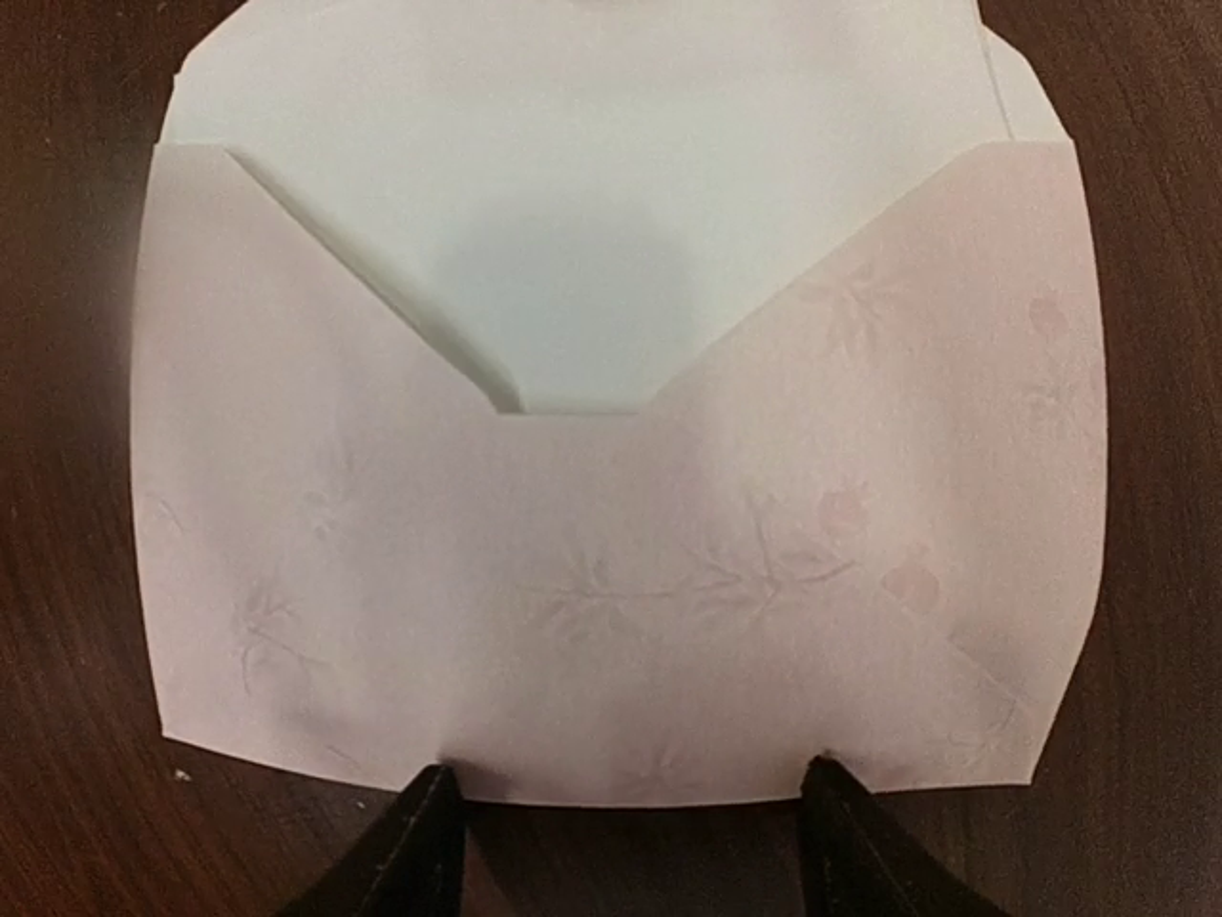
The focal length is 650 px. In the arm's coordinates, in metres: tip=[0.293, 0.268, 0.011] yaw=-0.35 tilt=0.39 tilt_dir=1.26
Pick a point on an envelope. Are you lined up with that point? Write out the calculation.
Envelope: at (621, 405)
Spot straight below the gripper: (631, 794)
Offset right in the image ≈ 0.000 m
Offset up in the image ≈ 0.062 m
Image right, in the arm's axes = (cos(yaw), sin(yaw)) = (cos(-0.35), sin(-0.35)) = (0.939, -0.343)
Image up, in the arm's axes = (-sin(yaw), cos(yaw)) = (0.343, 0.939)
Move = offset right × image right + offset up × image up = 0.000 × (0.939, -0.343) + 0.062 × (0.343, 0.939) = (0.021, 0.058) m
Goal = tip + move = (0.293, 0.268) + (0.021, 0.058) = (0.314, 0.326) m
Distance to move = √(0.021² + 0.058²) = 0.062 m
Lined up (within 0.02 m)? 0.062 ≥ 0.02, so no
